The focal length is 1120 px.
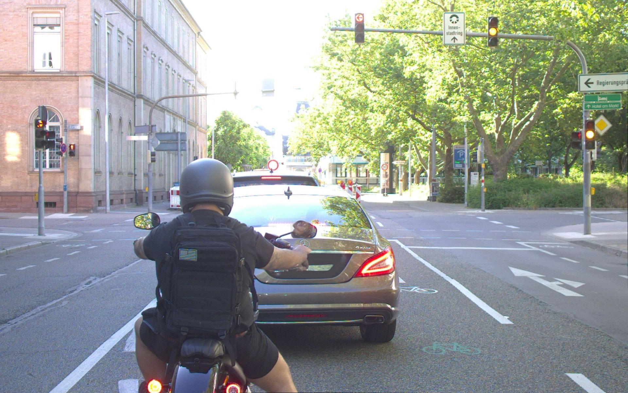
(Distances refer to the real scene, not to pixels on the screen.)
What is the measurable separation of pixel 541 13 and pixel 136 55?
20876 millimetres

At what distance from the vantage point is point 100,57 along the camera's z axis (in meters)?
48.3

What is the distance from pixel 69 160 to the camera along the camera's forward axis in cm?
4900

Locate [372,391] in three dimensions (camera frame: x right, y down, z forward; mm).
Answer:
(436, 1420, 8046)

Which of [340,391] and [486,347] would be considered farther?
[486,347]

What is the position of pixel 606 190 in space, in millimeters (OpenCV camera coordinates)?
(13639, -106, 51892)

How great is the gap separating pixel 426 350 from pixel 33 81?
4095cm

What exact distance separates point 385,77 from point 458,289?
63.0m

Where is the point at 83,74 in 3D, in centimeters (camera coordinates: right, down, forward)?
(-980, -502, 4821)

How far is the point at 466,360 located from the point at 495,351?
0.53 meters

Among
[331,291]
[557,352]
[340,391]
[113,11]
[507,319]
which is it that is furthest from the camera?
[113,11]

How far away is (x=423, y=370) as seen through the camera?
8967 mm

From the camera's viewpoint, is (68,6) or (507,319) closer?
(507,319)

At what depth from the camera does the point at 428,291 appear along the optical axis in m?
15.0

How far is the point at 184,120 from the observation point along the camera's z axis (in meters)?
75.4

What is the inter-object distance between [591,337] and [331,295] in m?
3.13

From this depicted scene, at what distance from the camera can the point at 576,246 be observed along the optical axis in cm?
2638

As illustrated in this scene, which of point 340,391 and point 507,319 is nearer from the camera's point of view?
point 340,391

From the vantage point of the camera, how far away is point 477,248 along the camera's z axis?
81.4ft

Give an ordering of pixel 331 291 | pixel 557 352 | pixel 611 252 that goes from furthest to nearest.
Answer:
1. pixel 611 252
2. pixel 557 352
3. pixel 331 291

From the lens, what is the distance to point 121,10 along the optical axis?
4850cm

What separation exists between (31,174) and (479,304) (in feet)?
123

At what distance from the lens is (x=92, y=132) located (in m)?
48.3
